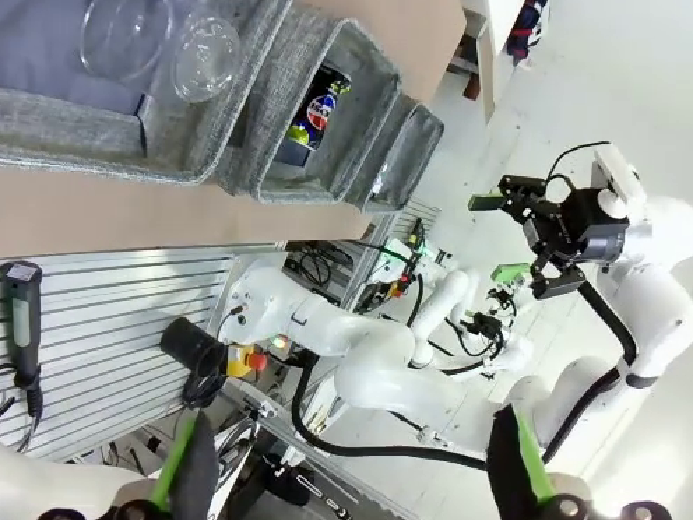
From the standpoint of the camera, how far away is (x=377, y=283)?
2282 mm

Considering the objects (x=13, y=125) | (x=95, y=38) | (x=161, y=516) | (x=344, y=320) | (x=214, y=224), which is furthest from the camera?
(x=344, y=320)

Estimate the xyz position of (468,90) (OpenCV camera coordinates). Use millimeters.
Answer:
(879, -1222, 3439)

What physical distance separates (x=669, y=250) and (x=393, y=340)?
57.0cm

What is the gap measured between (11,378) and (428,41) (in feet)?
3.102

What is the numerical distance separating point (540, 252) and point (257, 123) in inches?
12.87

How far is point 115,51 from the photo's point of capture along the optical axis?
355 mm

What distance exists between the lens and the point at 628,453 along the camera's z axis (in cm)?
300.2

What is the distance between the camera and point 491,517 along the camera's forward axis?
3.864 m

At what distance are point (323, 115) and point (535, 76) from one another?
3.314m

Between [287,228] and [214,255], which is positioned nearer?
[287,228]

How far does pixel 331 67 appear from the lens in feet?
2.193

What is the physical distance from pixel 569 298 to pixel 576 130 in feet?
4.014

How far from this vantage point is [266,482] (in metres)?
3.444

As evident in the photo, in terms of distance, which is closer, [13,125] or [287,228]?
[13,125]

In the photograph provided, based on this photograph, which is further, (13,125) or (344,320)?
(344,320)

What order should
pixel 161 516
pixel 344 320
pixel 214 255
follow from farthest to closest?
pixel 344 320 → pixel 214 255 → pixel 161 516

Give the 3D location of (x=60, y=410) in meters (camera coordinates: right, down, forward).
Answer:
(-0.472, 0.243, 0.719)

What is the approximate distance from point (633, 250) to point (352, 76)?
0.463 meters

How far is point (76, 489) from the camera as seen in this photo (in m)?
0.320

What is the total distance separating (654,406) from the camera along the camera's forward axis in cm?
301.2

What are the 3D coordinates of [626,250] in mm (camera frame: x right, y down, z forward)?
(340, -15, 552)

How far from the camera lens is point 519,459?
110mm
